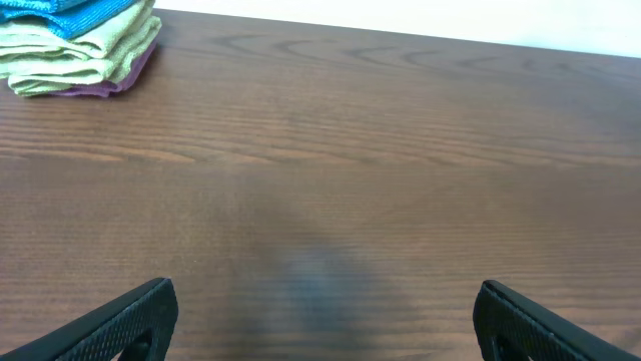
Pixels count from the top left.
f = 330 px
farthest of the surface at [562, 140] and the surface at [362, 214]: The surface at [562, 140]
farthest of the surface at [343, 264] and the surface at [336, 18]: The surface at [336, 18]
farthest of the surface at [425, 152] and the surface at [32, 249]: The surface at [425, 152]
